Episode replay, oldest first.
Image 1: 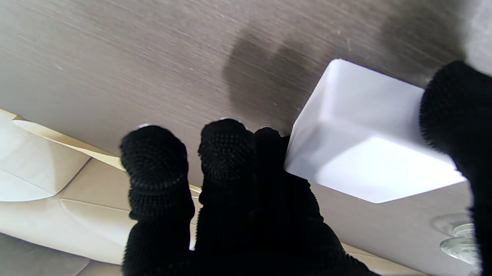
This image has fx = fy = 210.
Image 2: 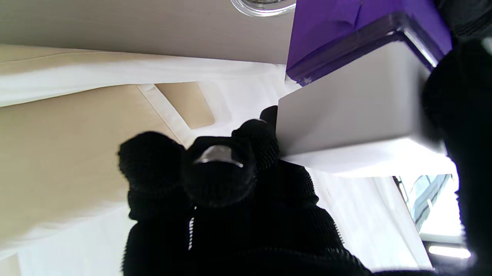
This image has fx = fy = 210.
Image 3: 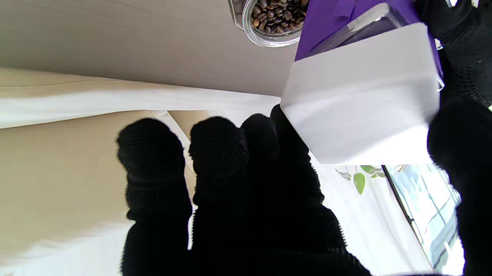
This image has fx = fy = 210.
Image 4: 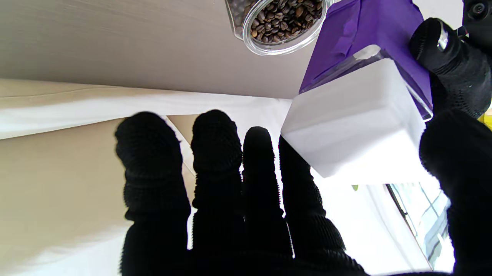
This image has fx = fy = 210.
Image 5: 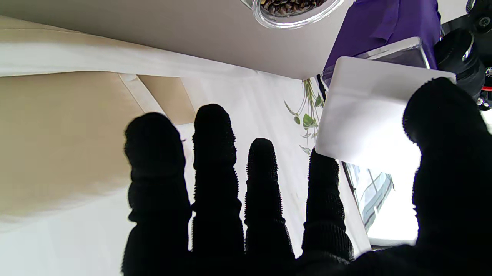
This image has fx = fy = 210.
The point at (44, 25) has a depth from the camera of 32.2cm.
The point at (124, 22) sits 35.9cm from the camera.
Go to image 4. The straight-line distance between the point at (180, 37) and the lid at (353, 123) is 36.7cm.
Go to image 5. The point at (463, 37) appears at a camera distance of 11.9cm.
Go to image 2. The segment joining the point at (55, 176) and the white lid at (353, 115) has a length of 39.3cm.
